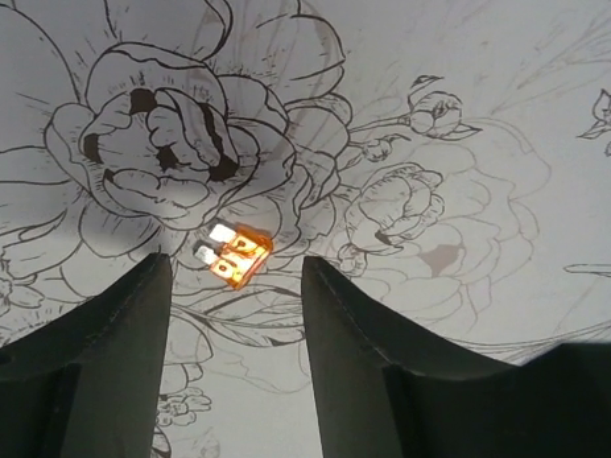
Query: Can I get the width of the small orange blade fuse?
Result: 2.0 centimetres
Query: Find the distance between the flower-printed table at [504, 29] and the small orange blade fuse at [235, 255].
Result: 9.5 centimetres
